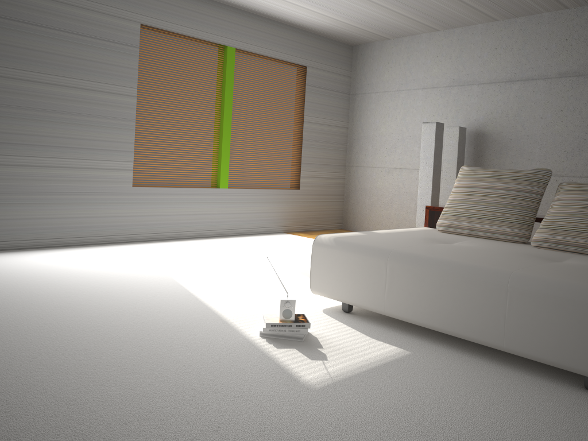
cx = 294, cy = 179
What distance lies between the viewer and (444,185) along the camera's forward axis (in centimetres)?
697

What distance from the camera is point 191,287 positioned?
4048 millimetres

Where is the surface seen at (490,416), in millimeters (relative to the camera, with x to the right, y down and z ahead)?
(835, 1003, 2156)

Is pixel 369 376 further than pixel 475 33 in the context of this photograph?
No

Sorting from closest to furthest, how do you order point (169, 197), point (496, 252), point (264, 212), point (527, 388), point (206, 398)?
point (206, 398), point (527, 388), point (496, 252), point (169, 197), point (264, 212)

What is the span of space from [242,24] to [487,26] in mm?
3361

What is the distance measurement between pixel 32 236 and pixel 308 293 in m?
3.10

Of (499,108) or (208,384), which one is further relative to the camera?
(499,108)

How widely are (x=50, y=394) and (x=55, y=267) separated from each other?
2605 mm

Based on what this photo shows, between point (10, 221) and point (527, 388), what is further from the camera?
point (10, 221)

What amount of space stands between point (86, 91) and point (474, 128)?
5.02 m

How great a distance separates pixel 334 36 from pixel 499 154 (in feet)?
10.4

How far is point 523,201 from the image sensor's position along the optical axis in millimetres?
4025

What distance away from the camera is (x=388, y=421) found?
206 cm

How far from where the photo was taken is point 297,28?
775 centimetres

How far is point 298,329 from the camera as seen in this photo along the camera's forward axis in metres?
2.97

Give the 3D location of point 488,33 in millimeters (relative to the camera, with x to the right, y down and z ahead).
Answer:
(2666, -2009, 6942)

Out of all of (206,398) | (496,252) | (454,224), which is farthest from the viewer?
(454,224)

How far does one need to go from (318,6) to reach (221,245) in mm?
3352

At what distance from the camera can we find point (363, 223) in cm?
841

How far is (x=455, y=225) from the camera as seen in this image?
14.0 ft

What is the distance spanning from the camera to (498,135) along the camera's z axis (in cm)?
681

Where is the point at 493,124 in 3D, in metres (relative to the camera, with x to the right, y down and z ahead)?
(2.70, -0.74, 6.86)
